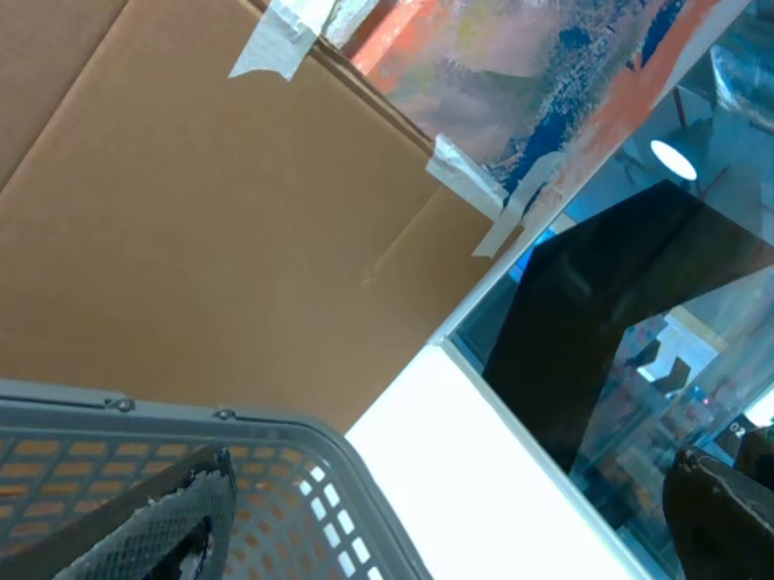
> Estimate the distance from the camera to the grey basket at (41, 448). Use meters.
The grey basket has a depth from the camera of 0.390 m.
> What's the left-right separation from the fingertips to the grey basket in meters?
The lateral offset of the grey basket from the gripper fingertips is 0.306 m to the left.
